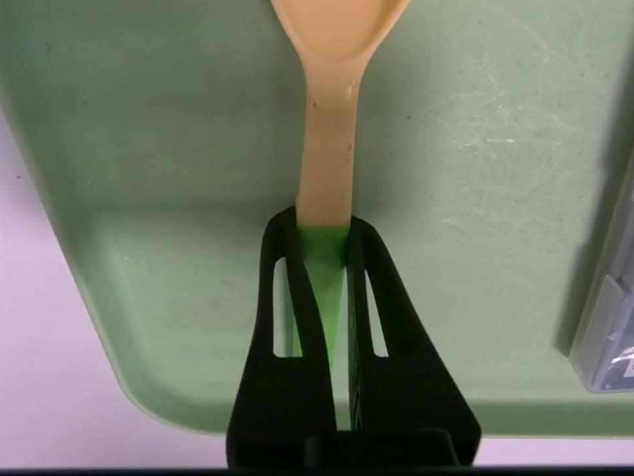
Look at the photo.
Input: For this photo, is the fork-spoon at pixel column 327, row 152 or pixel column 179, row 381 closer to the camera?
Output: The fork-spoon at pixel column 327, row 152 is closer.
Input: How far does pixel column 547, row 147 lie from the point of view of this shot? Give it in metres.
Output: 0.109 metres or so.
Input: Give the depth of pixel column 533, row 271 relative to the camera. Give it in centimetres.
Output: Approximately 13.2 centimetres.
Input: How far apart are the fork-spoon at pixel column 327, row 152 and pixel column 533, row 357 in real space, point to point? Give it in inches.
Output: Around 4.3 inches.
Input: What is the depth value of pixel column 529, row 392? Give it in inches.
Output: It's about 6.7 inches away.
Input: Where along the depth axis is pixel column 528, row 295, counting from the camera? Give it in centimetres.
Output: The depth is 13.8 centimetres.
